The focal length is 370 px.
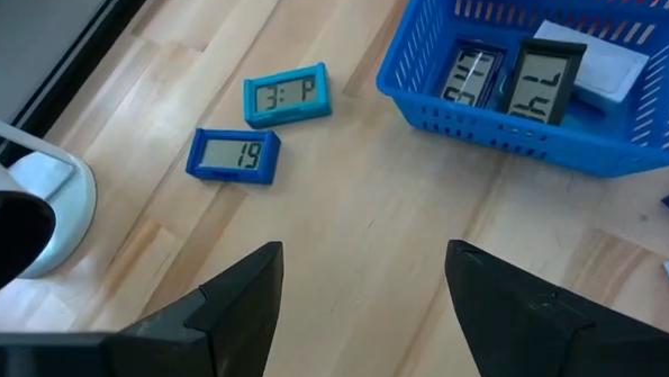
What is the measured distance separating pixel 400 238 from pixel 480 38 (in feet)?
0.489

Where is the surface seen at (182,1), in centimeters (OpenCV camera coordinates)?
(-14.1, -17.3, 33.5)

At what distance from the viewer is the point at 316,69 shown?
0.261 metres

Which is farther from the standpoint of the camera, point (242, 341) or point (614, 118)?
point (614, 118)

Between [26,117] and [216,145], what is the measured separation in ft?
0.631

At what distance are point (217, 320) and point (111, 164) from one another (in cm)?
28.9

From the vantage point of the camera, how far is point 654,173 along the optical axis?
206 millimetres

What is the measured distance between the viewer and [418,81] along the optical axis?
0.787 feet

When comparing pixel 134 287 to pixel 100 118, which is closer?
pixel 134 287

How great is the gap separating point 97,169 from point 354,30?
9.35 inches

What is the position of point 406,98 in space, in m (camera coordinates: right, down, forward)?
(0.038, -0.048, 0.193)

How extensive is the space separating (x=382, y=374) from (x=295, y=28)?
26.0 centimetres

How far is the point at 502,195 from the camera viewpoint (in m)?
0.221

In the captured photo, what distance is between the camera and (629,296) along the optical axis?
0.627 feet

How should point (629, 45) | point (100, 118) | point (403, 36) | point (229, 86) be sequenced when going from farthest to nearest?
point (100, 118)
point (229, 86)
point (629, 45)
point (403, 36)

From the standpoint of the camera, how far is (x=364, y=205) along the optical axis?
0.238 meters

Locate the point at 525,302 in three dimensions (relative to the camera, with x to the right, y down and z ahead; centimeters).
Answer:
(3.7, 2.2, 6.9)

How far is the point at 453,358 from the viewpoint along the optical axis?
200 millimetres

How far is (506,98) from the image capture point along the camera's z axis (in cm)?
22.0

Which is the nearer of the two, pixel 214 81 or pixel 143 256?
pixel 143 256

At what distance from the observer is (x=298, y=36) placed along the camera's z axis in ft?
0.962

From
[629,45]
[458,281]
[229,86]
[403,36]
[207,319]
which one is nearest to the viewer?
[207,319]

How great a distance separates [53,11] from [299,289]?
37.2 centimetres
